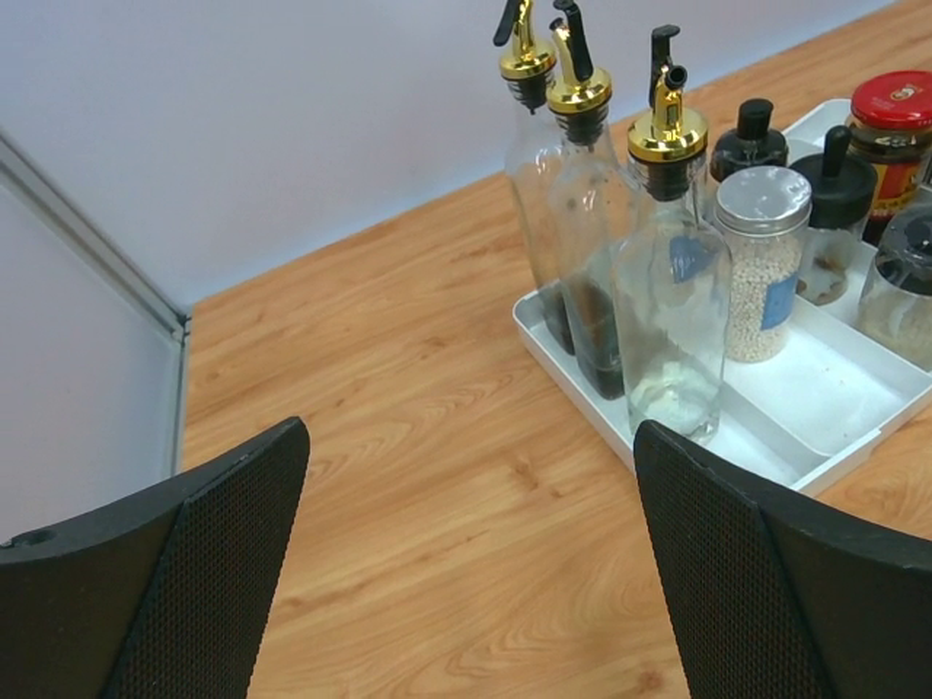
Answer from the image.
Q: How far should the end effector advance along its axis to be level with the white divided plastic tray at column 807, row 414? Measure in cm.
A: roughly 16.1cm
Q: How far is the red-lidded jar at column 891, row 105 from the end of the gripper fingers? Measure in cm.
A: roughly 44.3cm
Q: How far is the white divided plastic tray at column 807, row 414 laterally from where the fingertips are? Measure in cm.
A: right by 25.0cm
